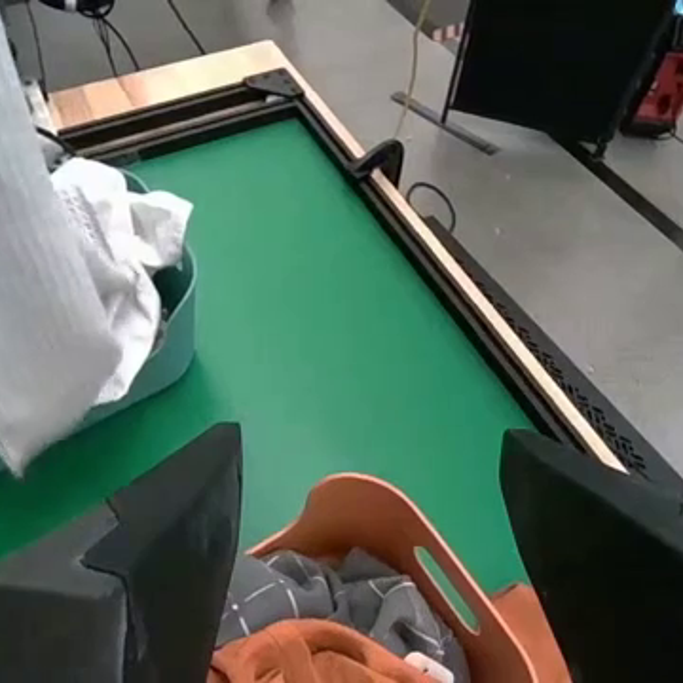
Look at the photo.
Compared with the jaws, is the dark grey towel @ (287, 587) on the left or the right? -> Left, judging by the image.
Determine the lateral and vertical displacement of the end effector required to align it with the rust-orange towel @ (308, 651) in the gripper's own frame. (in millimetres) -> You'd move 18 millimetres left and 221 millimetres down.
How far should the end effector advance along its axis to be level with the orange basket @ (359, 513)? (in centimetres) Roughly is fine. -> Close to 25 centimetres.
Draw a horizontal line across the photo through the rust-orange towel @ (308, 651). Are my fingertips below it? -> No.
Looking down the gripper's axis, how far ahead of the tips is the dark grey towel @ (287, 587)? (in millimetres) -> Approx. 197 millimetres.
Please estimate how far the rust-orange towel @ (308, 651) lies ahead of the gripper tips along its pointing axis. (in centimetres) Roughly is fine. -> The rust-orange towel @ (308, 651): 16 centimetres.
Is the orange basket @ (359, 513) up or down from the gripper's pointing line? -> Go down.
